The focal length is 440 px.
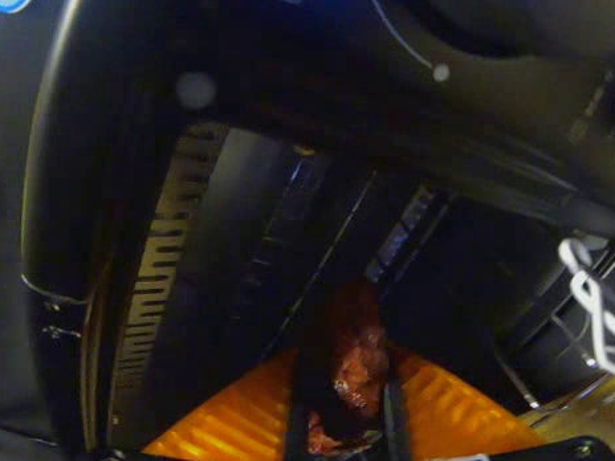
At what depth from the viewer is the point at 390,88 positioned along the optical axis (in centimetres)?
5.0

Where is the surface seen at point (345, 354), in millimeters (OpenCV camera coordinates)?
(10, 39, 113)

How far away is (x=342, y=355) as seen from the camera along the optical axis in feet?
0.370

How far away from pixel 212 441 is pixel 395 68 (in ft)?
0.298

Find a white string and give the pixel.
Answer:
(614, 326)

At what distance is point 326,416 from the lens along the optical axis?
10.7 cm

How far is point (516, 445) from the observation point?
73 mm

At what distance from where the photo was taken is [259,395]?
0.106 metres

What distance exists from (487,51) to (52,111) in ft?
0.187

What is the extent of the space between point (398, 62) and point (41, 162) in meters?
0.048

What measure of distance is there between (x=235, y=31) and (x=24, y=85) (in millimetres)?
392

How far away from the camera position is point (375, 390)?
107 mm

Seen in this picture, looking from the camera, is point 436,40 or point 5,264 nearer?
point 436,40

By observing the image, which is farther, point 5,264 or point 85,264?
point 5,264

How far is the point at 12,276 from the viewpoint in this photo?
428 millimetres

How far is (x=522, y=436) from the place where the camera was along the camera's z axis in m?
0.076

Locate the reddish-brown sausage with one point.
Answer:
[351,366]

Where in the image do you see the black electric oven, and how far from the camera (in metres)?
(219,21), 0.040 metres

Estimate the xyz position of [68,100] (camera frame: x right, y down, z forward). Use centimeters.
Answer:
(-2.8, -1.6, 4.2)

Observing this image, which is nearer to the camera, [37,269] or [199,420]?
[37,269]
